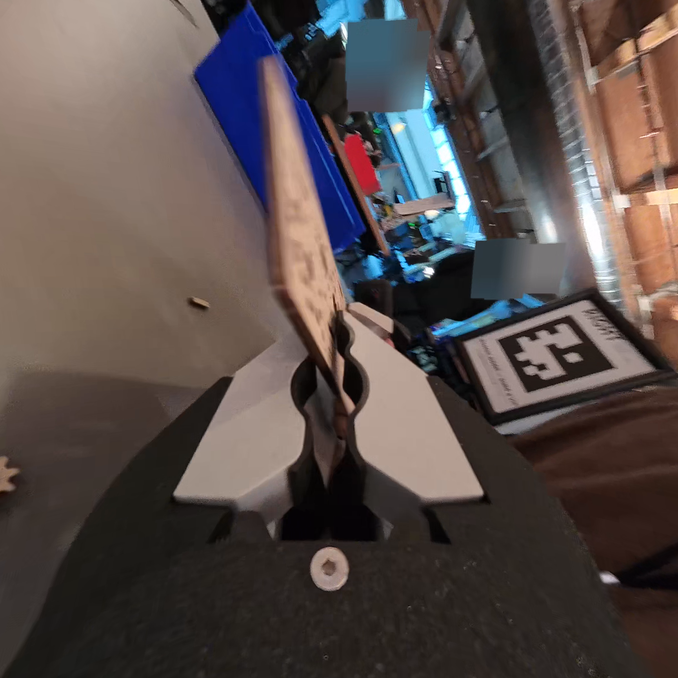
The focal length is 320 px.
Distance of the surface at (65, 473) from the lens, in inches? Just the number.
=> 4.5
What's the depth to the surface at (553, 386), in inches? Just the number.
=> 23.9
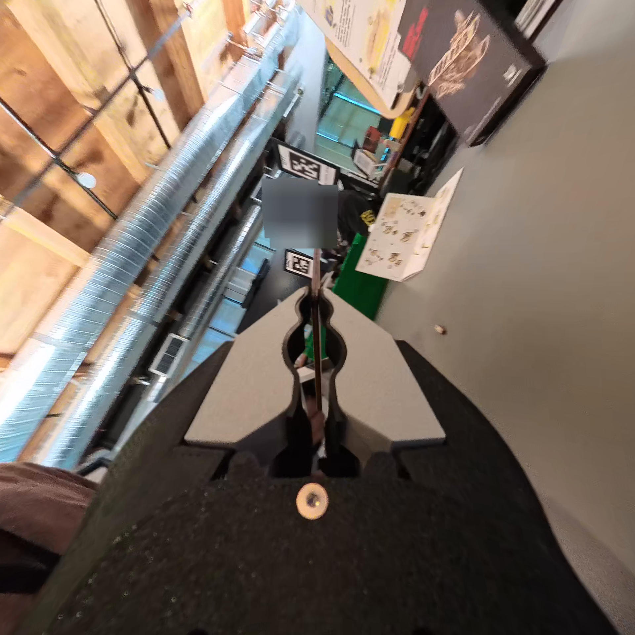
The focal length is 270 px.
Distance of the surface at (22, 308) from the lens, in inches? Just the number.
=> 104.2
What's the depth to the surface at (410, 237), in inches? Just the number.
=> 18.7
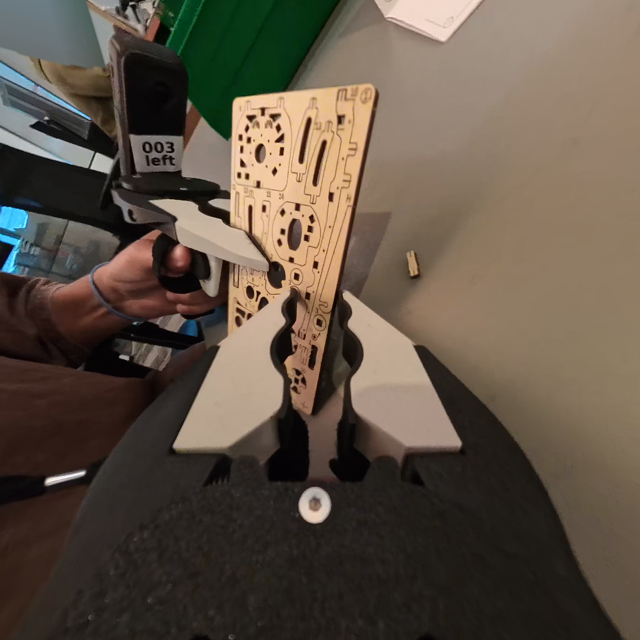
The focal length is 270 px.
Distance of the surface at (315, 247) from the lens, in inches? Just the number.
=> 5.3
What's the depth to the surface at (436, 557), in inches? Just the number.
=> 1.7
